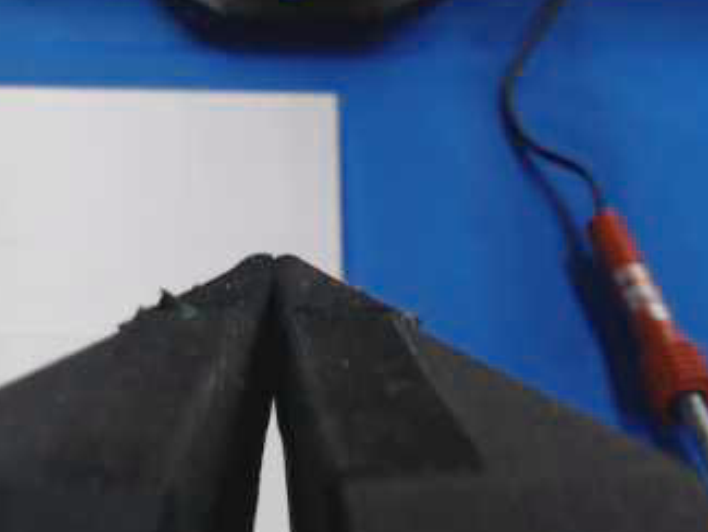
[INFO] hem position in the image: hem not visible
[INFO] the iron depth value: 21 inches
